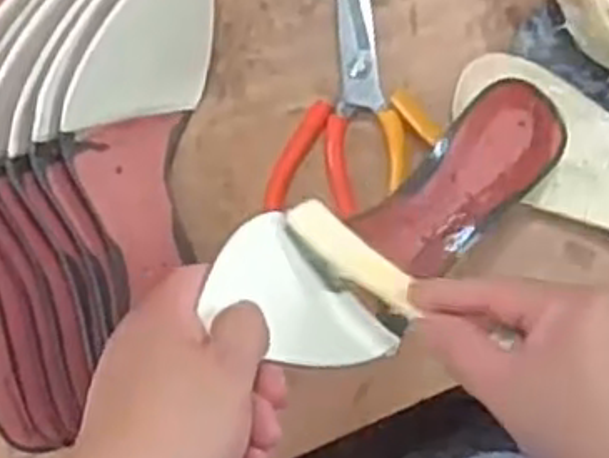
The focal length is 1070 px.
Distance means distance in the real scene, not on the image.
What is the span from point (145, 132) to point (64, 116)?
54mm

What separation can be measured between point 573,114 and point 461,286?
0.17 m

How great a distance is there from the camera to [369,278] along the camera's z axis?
48.7 centimetres

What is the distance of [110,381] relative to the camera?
39.6 cm

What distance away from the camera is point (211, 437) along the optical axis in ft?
1.24

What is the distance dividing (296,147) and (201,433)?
257 millimetres

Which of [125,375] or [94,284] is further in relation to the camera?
[94,284]

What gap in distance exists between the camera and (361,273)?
0.49 metres

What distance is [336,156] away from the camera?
59.3cm

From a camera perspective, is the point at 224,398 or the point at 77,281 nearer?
the point at 224,398

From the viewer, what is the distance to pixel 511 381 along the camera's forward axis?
0.41 meters

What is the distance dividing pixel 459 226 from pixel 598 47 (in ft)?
0.42

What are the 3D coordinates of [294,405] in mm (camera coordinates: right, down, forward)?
(-5, 97, 590)

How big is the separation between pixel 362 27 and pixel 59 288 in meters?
0.21

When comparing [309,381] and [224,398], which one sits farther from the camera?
[309,381]

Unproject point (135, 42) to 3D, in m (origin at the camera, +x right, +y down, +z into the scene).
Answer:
(-0.086, -0.095, 0.556)

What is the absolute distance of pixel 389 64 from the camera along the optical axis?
596 mm

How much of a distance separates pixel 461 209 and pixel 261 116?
13.6 centimetres

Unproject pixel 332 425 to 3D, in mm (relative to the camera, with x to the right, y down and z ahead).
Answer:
(16, 110, 599)

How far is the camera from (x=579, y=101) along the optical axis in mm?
578

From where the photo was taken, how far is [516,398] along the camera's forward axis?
414mm
